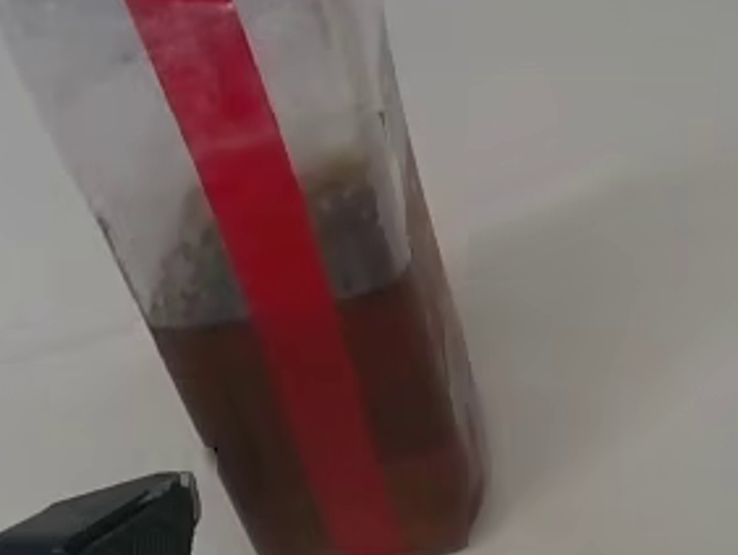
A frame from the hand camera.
point (187, 74) camera range (centimeters):
14
point (493, 443) / point (187, 74) distance (centimeters):
10
depth to point (176, 132) (centimeters):
15
Distance (point (278, 477), point (176, 132)) (centimeters):
6
distance to point (263, 179) minus distance to point (116, 517) (centimeters):
7
point (278, 477) observed depth (centimeters):
18
measured depth of point (331, 365) (centimeters):
17
